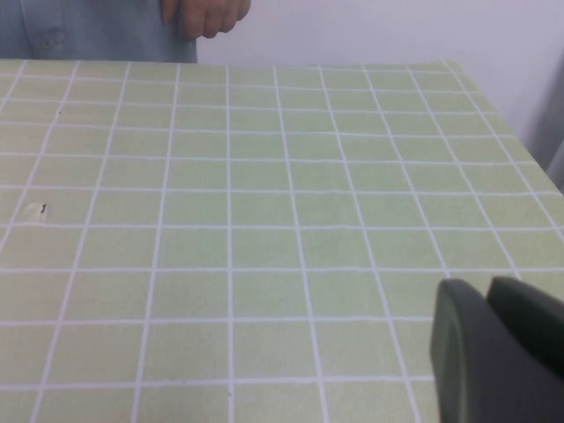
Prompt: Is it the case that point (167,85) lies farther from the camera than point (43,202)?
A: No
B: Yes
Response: B

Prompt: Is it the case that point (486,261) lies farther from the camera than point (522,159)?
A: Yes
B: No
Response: B

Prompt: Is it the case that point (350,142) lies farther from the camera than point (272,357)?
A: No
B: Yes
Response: B

